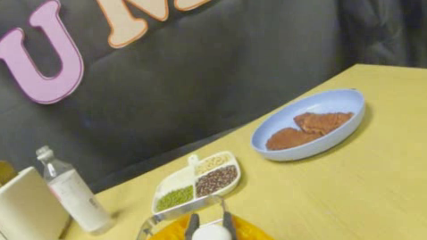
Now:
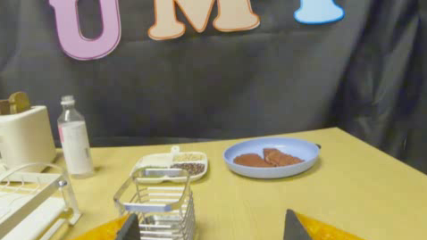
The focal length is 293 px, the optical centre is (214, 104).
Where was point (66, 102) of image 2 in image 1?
[42, 155]
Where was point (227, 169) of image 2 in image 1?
[265, 161]
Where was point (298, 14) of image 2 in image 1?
out of view
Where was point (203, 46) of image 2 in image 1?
[174, 35]
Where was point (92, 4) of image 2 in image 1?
[39, 39]
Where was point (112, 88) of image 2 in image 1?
[99, 119]
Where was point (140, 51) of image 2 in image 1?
[110, 67]
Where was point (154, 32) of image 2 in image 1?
[115, 40]
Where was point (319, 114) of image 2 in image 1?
[331, 57]
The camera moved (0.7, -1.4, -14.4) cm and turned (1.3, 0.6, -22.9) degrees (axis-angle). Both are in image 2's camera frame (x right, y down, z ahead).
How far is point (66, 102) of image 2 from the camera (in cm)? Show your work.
Same point in image 1: (42, 155)
Lens distortion: too large to triangulate
Depth by eye ≈ 56.7 cm
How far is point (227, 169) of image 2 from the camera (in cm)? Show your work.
Same point in image 1: (265, 161)
Lens distortion: too large to triangulate
Depth by eye ≈ 56.3 cm
